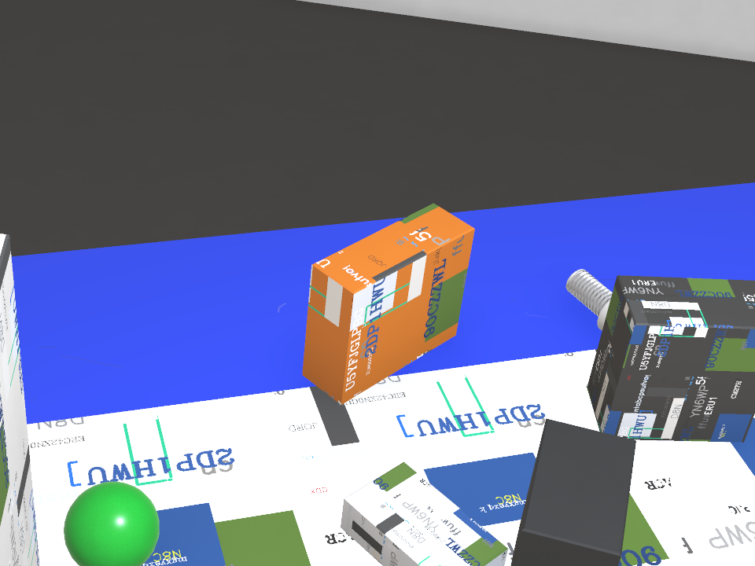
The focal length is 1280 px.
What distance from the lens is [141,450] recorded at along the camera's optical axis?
1.992 ft

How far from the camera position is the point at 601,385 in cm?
64.9

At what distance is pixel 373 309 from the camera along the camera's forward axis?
24.48 inches

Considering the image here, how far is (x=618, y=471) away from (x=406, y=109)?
211.2 cm

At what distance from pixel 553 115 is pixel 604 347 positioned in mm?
2044

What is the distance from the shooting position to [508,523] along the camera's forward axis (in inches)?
23.38

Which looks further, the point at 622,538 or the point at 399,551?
the point at 399,551

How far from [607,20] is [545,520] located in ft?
8.335

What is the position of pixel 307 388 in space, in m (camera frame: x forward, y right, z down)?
(0.653, -0.036, 0.054)

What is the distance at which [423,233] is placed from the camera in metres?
0.646

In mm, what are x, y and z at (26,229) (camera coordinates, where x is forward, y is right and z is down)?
(2148, -591, -91)

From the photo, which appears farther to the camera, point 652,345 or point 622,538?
point 652,345

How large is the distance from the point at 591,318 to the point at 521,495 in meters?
0.151

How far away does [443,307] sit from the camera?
67.2 centimetres

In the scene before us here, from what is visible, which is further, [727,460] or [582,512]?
[727,460]

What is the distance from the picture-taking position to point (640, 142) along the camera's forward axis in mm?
2585

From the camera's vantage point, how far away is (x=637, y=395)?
2.057ft
